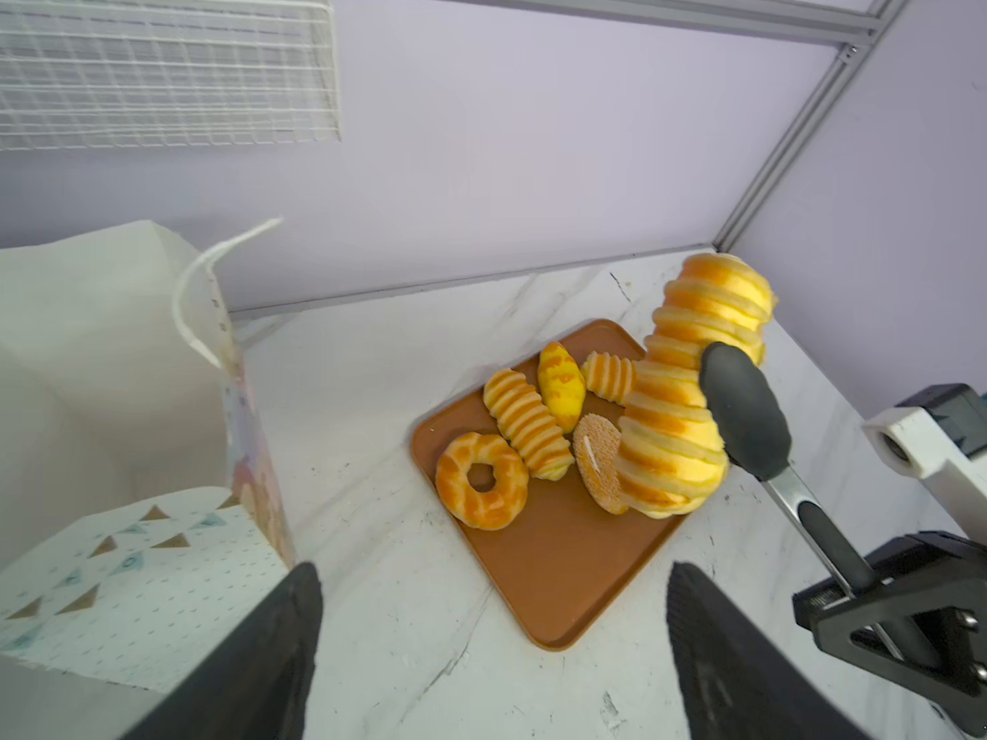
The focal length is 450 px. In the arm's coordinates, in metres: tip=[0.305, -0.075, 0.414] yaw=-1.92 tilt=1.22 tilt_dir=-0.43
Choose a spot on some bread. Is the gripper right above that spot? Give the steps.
Bread: pixel (528, 427)
Going straight down, the gripper lands at: (400, 732)
Gap right in the picture ≈ 0.111 m
Gap up in the picture ≈ 0.259 m
Picture right, in the arm's axes = (cos(yaw), sin(yaw)) = (cos(-1.92), sin(-1.92)) = (-0.342, -0.940)
Picture up, in the arm's axes = (-sin(yaw), cos(yaw)) = (0.940, -0.342)
Move = gap right × picture right + gap up × picture up = 0.111 × (-0.342, -0.940) + 0.259 × (0.940, -0.342) = (0.205, -0.193) m
New position = tip + move = (0.305, -0.075) + (0.205, -0.193) = (0.510, -0.268) m
Length of the move = √(0.205² + (-0.193)²) = 0.282 m
Lined up (within 0.02 m)? 0.282 ≥ 0.02, so no
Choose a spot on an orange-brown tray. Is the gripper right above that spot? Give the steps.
Orange-brown tray: pixel (568, 555)
Going straight down, the gripper lands at: (400, 732)
Gap right in the picture ≈ 0.161 m
Gap up in the picture ≈ 0.140 m
Picture right, in the arm's axes = (cos(yaw), sin(yaw)) = (cos(-1.92), sin(-1.92)) = (-0.342, -0.940)
Picture up, in the arm's axes = (-sin(yaw), cos(yaw)) = (0.940, -0.342)
Move = gap right × picture right + gap up × picture up = 0.161 × (-0.342, -0.940) + 0.140 × (0.940, -0.342) = (0.077, -0.199) m
New position = tip + move = (0.305, -0.075) + (0.077, -0.199) = (0.382, -0.274) m
Length of the move = √(0.077² + (-0.199)²) = 0.213 m
Lined up (within 0.02 m)? 0.213 ≥ 0.02, so no
